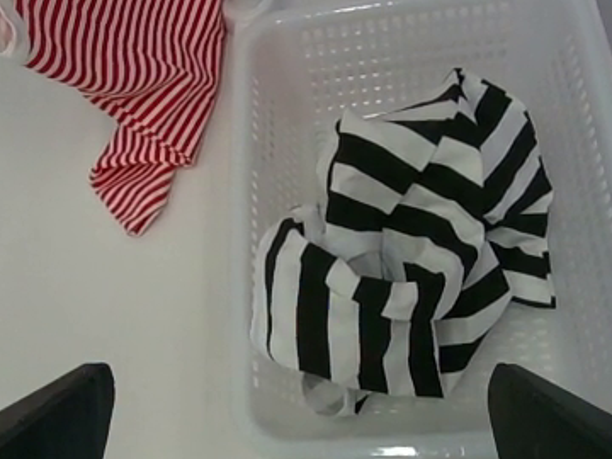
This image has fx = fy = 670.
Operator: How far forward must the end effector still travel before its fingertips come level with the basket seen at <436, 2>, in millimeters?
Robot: 412
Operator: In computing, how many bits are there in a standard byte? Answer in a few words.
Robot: Eight bits
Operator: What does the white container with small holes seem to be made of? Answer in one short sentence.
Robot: It seems to be made of plastic.
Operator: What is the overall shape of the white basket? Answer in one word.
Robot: Rectangular
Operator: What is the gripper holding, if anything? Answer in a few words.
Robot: Nothing, it's empty
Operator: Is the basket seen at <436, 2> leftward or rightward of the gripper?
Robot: right
